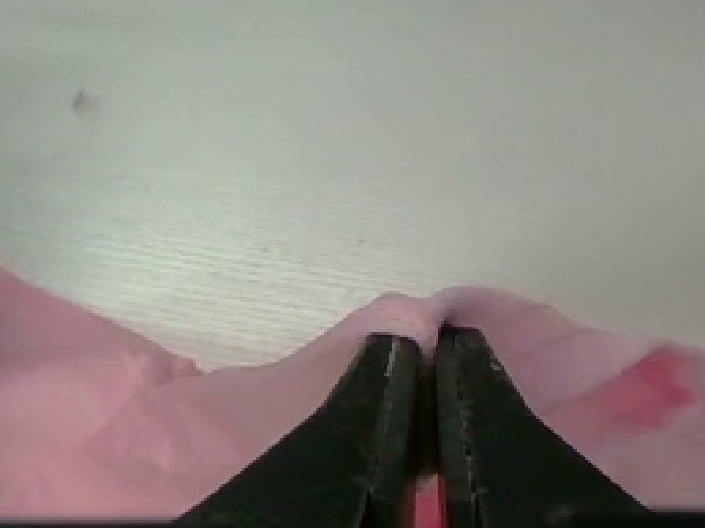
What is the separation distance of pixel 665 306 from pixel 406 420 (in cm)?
39.7

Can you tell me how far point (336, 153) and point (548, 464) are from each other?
0.456 meters

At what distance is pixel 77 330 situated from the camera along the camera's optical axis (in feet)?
1.782

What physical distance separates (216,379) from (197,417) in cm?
1.9

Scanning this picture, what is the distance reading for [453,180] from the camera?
20.66 inches

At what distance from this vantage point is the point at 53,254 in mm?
559

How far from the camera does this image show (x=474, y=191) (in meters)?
0.520

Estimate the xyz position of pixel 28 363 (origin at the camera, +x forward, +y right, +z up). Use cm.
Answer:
(54.2, -15.8, -4.8)

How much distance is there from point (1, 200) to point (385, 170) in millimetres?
205

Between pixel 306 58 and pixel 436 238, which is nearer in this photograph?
pixel 436 238

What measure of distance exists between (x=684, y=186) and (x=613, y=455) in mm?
133

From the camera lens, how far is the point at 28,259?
562 mm

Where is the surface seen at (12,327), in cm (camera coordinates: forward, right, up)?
(54.9, -16.9, -3.1)

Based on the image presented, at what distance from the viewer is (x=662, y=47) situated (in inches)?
20.49

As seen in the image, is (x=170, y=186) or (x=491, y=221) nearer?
(x=491, y=221)

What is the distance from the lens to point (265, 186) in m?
0.545

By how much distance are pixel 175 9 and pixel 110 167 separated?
9.5 centimetres

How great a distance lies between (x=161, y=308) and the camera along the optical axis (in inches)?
21.17

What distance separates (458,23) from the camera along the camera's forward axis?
0.549 metres

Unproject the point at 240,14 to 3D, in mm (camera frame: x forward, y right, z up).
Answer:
(578, -60, 135)
